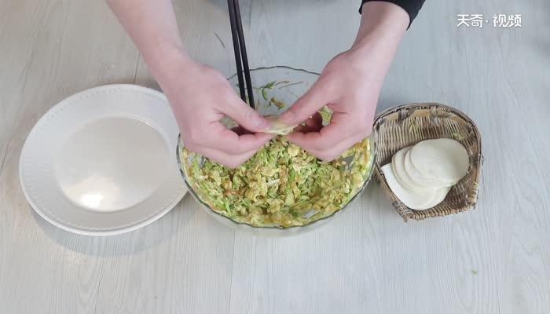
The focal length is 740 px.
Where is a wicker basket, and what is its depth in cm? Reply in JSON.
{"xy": [430, 128], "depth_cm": 106.9}
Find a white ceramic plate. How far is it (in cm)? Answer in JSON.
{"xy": [104, 160], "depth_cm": 107.8}
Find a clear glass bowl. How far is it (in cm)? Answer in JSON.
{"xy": [264, 96], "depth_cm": 102.9}
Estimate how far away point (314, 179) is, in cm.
98.1
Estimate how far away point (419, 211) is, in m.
1.00
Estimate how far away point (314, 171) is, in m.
0.98
